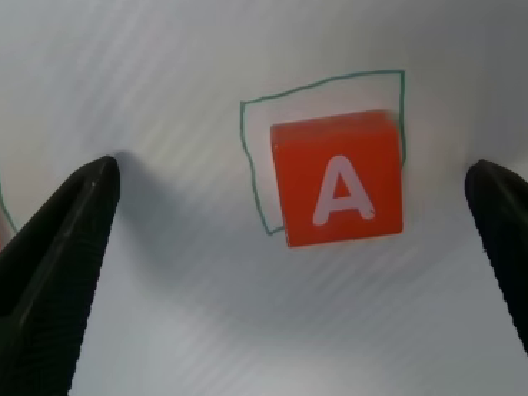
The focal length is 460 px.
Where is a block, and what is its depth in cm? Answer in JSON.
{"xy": [341, 179], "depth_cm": 11.1}
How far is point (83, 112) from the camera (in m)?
0.12
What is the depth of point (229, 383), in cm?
15.6
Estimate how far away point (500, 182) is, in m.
0.10
